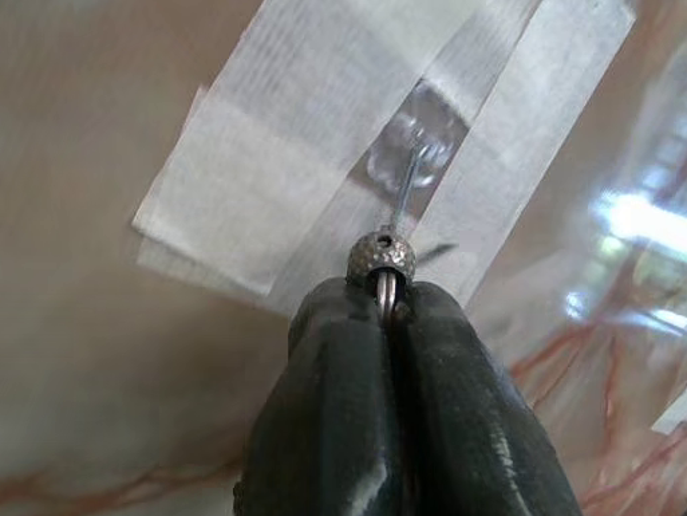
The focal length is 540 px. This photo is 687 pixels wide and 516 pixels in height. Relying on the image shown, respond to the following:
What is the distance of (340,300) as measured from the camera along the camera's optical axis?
9.4 cm

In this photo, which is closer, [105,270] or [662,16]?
[105,270]

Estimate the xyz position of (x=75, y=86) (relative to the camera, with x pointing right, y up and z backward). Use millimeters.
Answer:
(-39, 25, -77)

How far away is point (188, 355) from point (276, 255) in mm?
27

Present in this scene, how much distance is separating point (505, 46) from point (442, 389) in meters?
0.08

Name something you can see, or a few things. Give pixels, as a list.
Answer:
- key ring [382, 271]

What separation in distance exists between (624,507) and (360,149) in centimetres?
32.4

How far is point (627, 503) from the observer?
0.32 m

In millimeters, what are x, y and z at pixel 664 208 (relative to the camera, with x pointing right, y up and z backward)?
(108, 17, -183)

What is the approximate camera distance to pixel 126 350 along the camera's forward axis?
100 mm

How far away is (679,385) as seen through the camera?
0.27 meters

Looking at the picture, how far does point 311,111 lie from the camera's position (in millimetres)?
97

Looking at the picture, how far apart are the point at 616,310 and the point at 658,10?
4.18 inches

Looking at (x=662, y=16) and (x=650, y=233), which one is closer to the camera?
(x=662, y=16)

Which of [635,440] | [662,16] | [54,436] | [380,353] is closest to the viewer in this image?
[380,353]

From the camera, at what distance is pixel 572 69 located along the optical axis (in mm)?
127

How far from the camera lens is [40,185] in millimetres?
80

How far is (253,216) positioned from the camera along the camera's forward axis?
0.10 m
